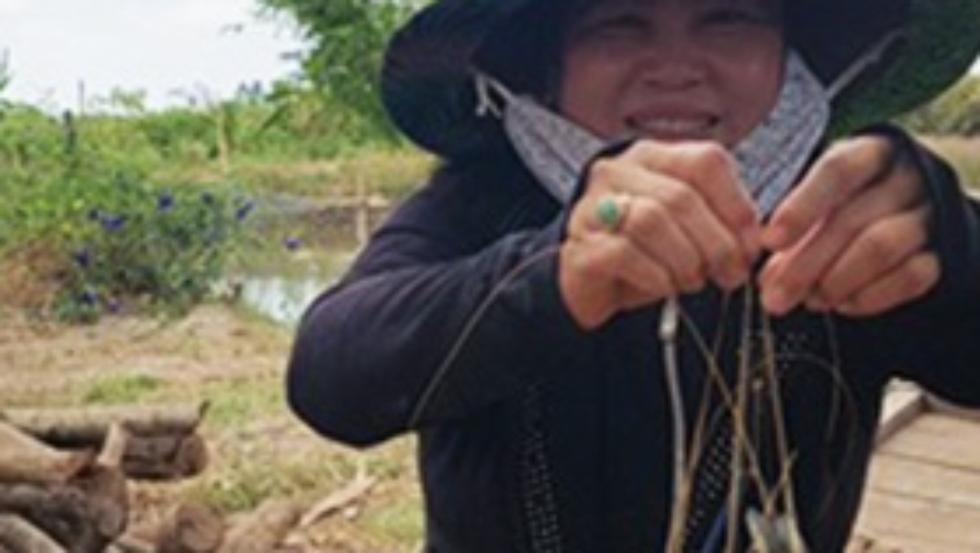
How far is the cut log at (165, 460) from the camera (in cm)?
666.0
